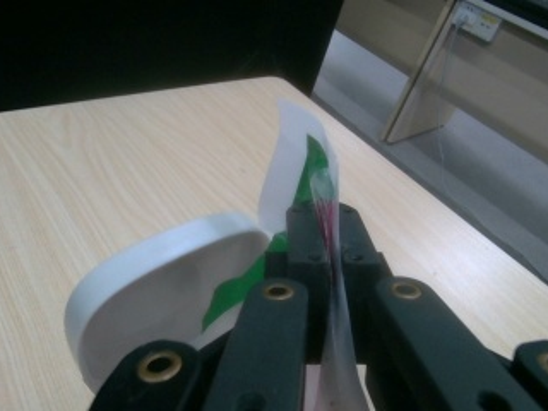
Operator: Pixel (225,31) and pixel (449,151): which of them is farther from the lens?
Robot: pixel (449,151)
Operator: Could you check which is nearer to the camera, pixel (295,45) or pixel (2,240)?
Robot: pixel (2,240)
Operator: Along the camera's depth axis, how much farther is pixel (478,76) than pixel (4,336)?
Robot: 1.18 m
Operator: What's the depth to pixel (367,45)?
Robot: 1.77 m
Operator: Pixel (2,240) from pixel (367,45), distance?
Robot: 1.80 m
